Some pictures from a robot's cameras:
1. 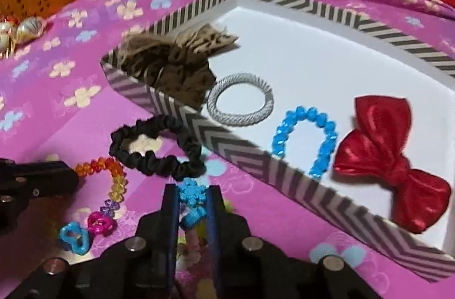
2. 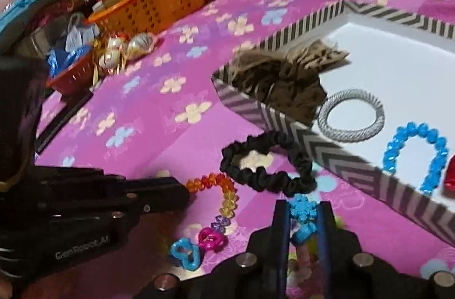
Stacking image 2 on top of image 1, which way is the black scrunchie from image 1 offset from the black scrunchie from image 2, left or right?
left
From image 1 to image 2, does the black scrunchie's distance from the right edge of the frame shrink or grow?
shrink
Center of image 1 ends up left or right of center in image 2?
right
